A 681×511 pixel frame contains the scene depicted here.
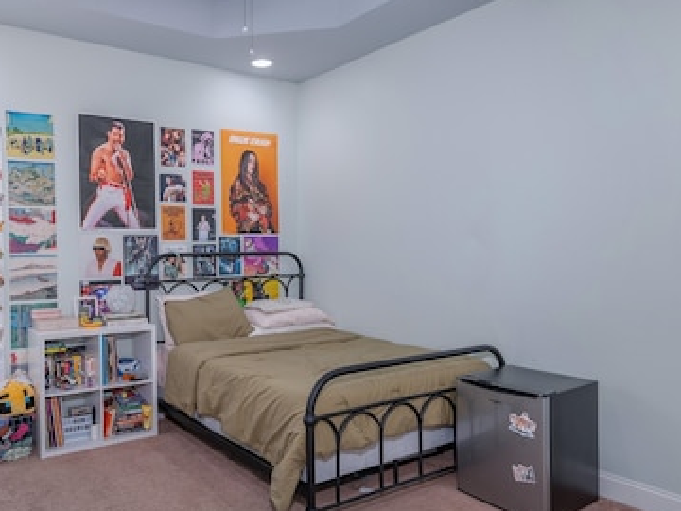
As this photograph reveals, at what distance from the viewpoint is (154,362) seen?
3683 millimetres

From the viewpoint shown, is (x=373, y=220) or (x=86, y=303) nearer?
(x=86, y=303)

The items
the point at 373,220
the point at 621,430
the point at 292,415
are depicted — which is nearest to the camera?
the point at 292,415

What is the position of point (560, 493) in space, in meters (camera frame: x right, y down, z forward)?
(1.00, 1.10, 2.77)

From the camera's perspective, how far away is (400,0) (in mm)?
3515

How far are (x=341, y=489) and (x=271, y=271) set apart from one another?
90.3 inches

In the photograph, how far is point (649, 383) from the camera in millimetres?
2975

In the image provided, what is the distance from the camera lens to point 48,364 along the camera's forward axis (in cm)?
332

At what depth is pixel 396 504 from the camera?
2.84m

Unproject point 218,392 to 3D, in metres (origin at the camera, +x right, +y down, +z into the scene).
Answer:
(-0.71, 0.79, 3.13)

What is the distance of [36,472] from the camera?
3.01 metres

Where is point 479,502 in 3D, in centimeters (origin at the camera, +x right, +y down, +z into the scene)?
(67, 123, 291)

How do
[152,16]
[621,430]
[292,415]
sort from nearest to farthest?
[292,415]
[621,430]
[152,16]

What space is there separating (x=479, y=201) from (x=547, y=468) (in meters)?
1.65

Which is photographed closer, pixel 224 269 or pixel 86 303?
pixel 86 303

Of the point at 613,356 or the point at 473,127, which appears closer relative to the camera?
the point at 613,356

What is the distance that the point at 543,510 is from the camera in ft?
8.86

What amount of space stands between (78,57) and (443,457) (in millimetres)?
3607

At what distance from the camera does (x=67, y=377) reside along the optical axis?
11.1 feet

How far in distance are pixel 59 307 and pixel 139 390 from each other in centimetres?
81

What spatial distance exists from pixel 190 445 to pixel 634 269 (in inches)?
107

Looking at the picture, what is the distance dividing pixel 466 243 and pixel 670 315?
3.93 ft

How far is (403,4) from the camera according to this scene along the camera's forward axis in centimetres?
357
